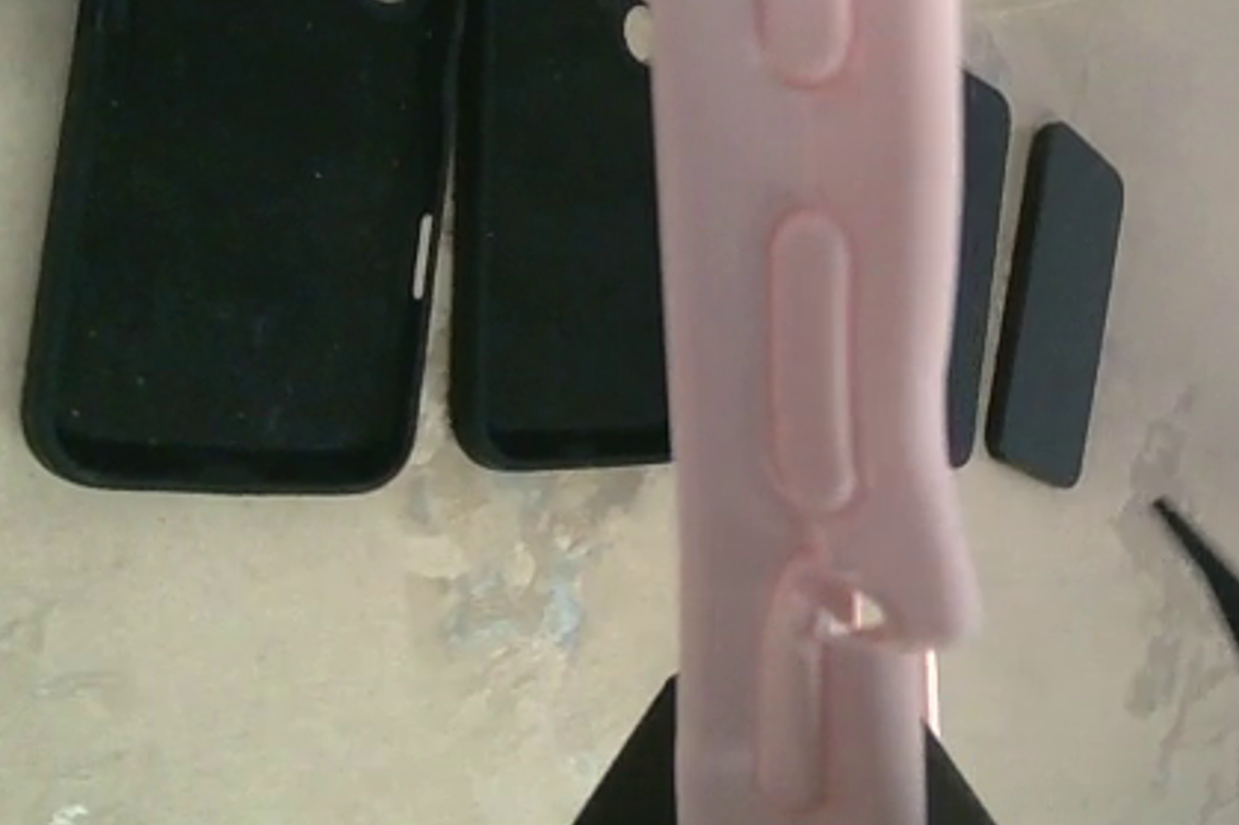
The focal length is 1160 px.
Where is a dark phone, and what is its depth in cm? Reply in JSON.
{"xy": [1063, 249], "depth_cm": 48.8}
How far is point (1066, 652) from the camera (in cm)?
50.3
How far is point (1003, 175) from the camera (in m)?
0.467
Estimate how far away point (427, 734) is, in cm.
26.7
